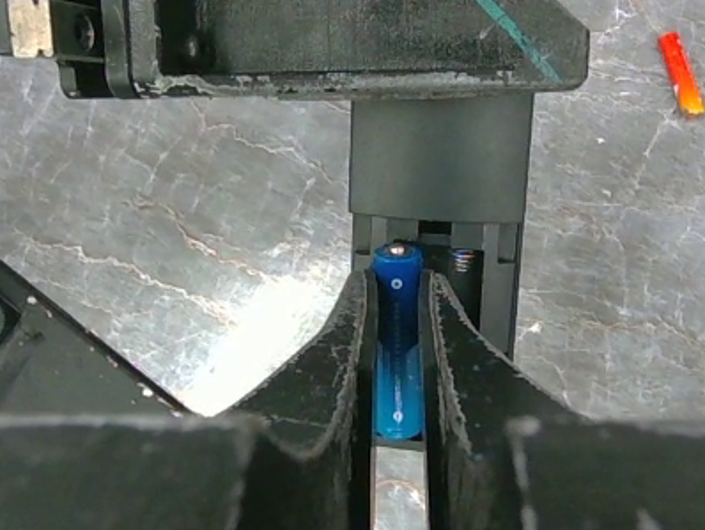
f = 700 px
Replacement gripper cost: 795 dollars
How far is it from the remote at (441, 179) over to the blue battery at (397, 344) (meters)?
Answer:
approx. 0.035 m
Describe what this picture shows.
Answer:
Black gripper fingers hold a blue battery at the open compartment of a dark device, above a grey marbled surface with a small red-orange object lying on it.
What's the range from the camera to the point at (289, 64) (meters)?
Answer:
approx. 0.132 m
Looking at this photo, what's the depth of the remote at (441, 179) (meters)?
Answer:
approx. 0.141 m
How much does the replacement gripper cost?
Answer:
795 dollars
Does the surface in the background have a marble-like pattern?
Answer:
Yes, it does
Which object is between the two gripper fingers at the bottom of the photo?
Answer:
A blue battery
